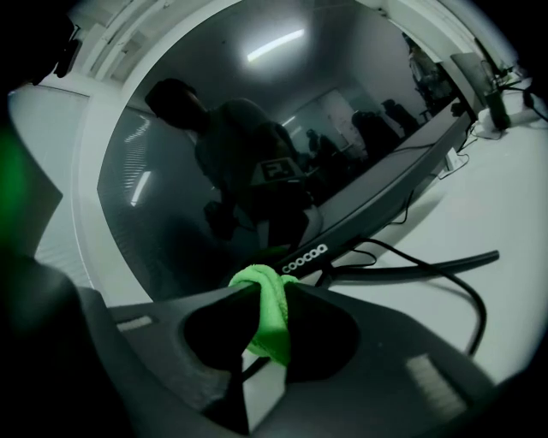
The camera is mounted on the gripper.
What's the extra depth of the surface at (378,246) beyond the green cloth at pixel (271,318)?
0.098 m.
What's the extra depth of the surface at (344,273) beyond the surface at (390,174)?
0.086 m.
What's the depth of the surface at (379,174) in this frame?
0.088 m.
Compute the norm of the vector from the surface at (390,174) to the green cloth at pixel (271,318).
0.154 m.
